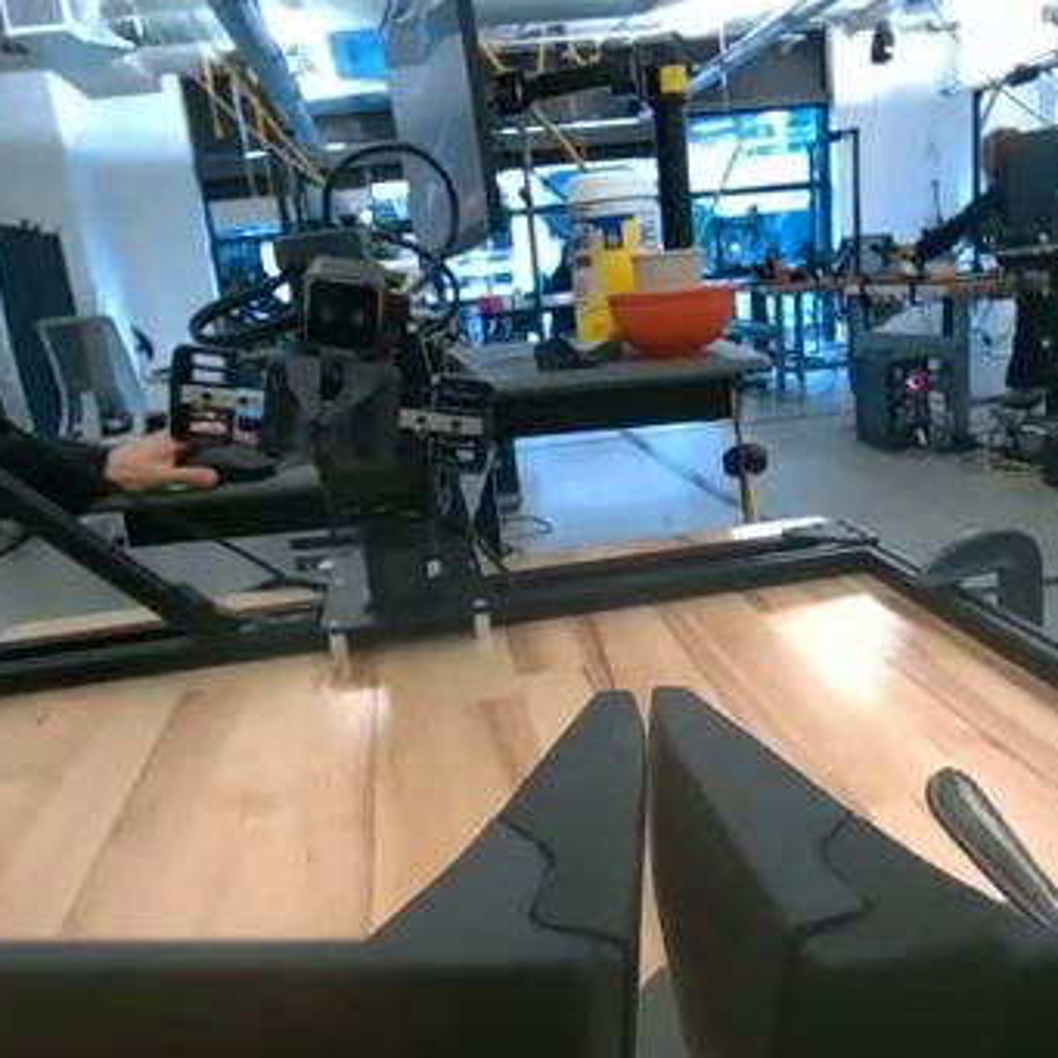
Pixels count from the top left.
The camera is 27.0cm above the table.
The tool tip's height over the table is 21.9cm.
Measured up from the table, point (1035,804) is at 0.0cm.
